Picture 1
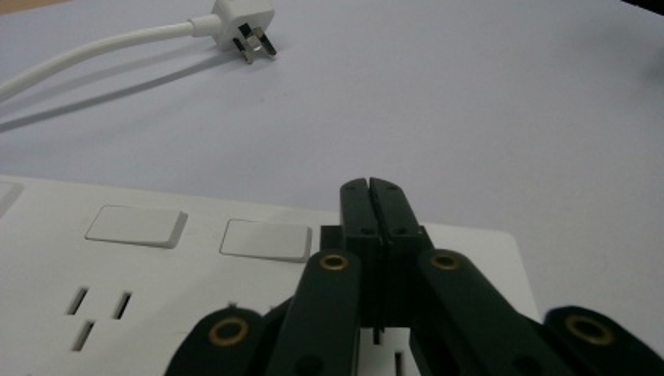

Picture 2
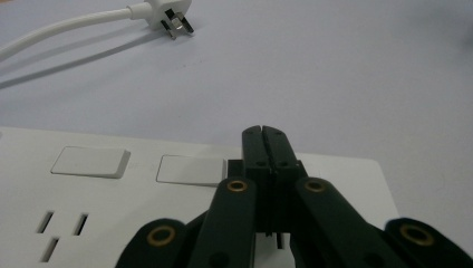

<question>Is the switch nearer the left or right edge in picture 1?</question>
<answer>left</answer>
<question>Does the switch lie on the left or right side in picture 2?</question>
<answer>left</answer>
